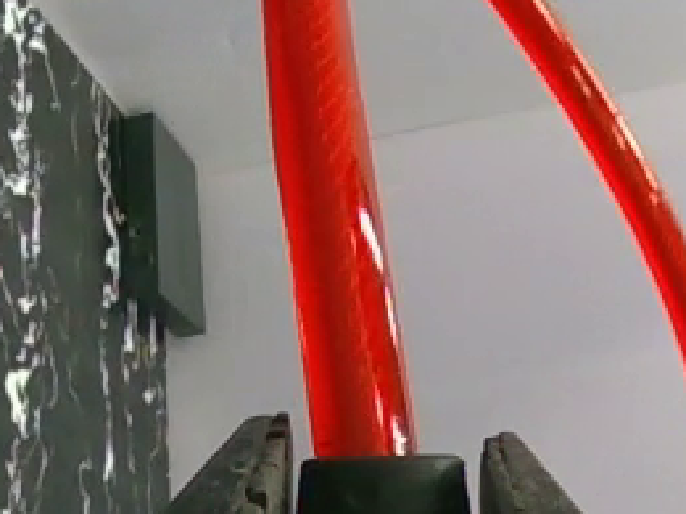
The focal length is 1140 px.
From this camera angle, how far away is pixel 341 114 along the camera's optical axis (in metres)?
0.147

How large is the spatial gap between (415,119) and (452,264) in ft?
0.433

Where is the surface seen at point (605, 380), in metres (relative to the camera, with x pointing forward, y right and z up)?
(0.879, 0.206, -0.097)

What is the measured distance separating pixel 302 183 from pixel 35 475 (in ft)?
1.905

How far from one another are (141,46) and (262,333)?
0.834 ft

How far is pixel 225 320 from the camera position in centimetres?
97.6

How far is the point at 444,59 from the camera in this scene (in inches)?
35.70

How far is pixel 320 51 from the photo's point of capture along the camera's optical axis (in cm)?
15.3

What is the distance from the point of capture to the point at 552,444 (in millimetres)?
868

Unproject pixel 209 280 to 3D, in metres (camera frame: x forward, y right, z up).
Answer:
(0.995, -0.113, -0.022)

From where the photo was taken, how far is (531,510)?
109 mm

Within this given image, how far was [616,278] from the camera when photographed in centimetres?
90.9

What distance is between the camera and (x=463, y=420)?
0.894 meters

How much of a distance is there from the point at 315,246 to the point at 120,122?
821mm

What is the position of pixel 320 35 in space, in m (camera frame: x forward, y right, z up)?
(0.155, -0.003, 0.029)

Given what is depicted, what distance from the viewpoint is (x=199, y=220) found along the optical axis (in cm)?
102.2
